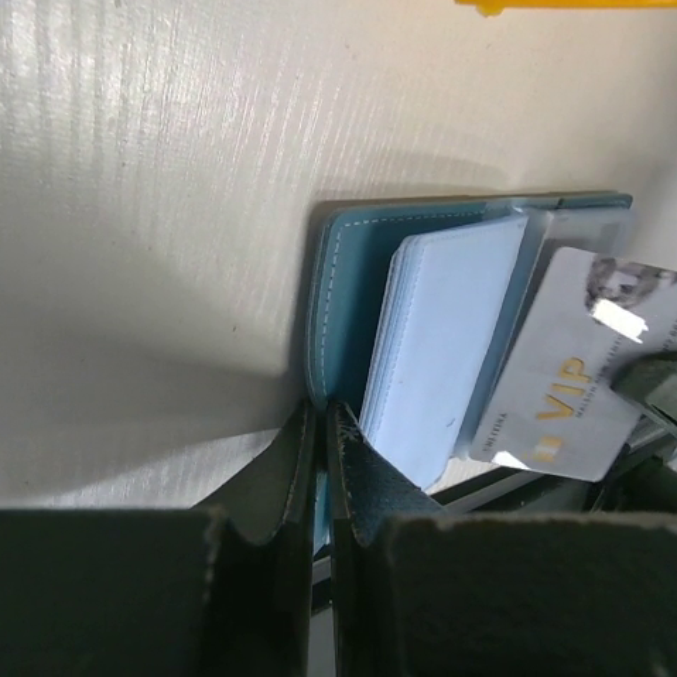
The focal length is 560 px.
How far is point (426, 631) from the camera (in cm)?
2.9
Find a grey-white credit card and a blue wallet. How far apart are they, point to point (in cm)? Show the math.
Grey-white credit card: at (604, 310), depth: about 18.0 cm
Blue wallet: at (362, 238), depth: about 12.3 cm
Offset in the image plane: about 8.3 cm
Depth offset = 18.0 - 12.3 = 5.7 cm
Straight-line distance = sqrt(offset in the image plane^2 + depth offset^2) = sqrt(8.3^2 + 5.7^2) = 10.1 cm
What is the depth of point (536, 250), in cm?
17.1
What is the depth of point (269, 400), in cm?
13.9
